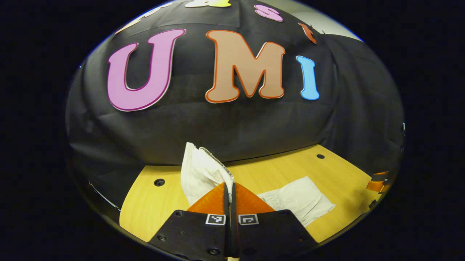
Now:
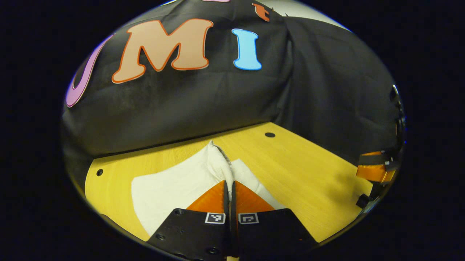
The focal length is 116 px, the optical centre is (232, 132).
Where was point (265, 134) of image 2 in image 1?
[317, 155]
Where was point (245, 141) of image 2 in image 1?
[303, 161]
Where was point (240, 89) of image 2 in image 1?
[305, 117]
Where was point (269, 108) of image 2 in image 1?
[320, 133]
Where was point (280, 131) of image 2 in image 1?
[328, 153]
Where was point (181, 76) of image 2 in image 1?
[263, 102]
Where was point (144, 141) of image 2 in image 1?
[219, 158]
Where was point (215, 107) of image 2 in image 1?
[285, 132]
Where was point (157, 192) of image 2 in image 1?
hidden
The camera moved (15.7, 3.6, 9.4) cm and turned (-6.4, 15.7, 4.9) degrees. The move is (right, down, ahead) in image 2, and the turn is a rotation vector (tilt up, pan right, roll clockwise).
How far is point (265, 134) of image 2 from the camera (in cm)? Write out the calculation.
Same point in image 1: (317, 155)
Lens distortion: too large to triangulate
Depth by eye ≈ 51.7 cm
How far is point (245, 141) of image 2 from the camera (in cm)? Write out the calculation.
Same point in image 1: (303, 161)
Lens distortion: too large to triangulate
Depth by eye ≈ 46.7 cm
